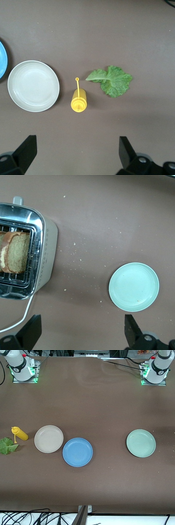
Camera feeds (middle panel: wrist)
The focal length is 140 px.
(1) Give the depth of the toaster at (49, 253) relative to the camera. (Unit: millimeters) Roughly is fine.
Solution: 453 mm
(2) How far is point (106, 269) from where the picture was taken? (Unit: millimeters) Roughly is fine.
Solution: 556 mm
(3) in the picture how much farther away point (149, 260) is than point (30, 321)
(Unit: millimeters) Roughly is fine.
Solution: 418 mm
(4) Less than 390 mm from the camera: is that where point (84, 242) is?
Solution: no
